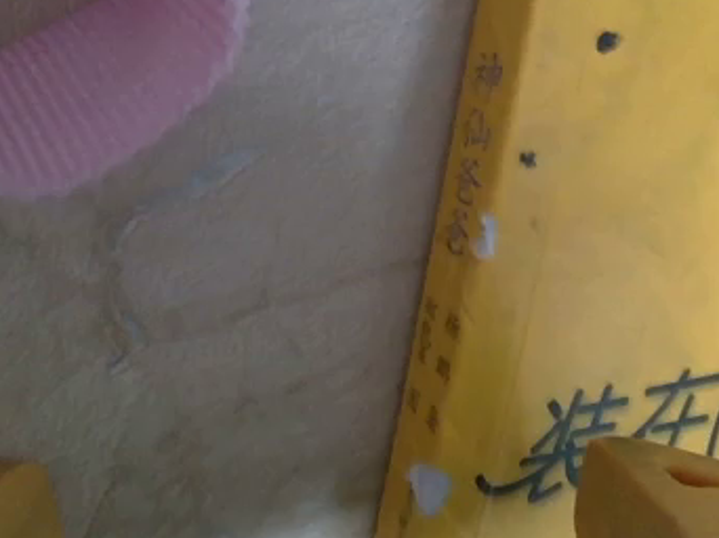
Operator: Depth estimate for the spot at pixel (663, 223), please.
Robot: About 101 mm.
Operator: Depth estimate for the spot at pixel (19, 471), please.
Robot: About 88 mm.
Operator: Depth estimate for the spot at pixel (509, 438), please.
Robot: About 103 mm.
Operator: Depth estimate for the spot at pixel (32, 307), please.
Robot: About 84 mm.
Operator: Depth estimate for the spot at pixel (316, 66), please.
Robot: About 89 mm.
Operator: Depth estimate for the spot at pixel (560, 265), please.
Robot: About 97 mm.
